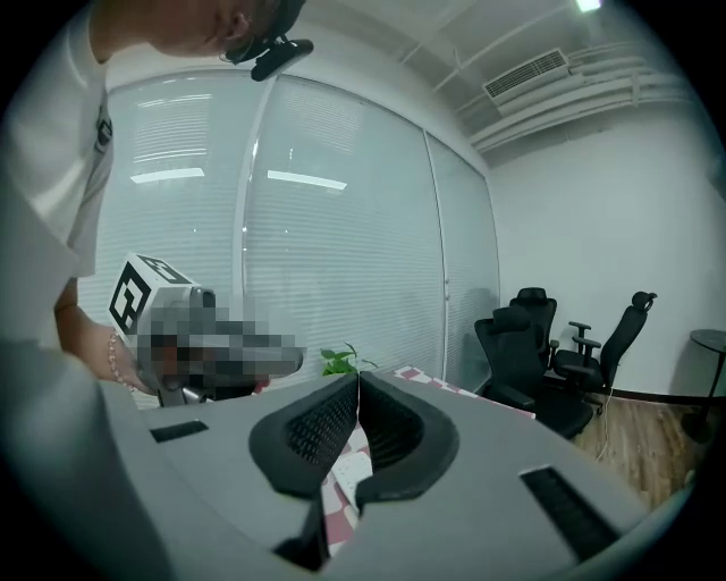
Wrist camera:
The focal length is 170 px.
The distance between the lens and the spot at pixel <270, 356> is 5.1 in.
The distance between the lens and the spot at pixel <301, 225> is 24.7 in.
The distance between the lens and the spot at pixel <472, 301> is 49.7 in.
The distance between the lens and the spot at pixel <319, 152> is 25.7 in.
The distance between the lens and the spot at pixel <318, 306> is 26.1 in.
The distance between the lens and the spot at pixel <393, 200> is 33.6 in.
